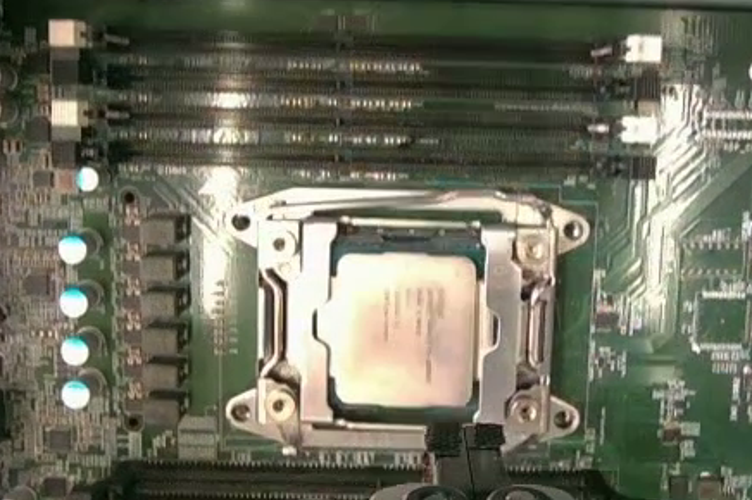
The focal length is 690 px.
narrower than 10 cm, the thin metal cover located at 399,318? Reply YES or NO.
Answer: YES.
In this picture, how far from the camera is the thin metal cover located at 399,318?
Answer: Its depth is about 18.8 cm.
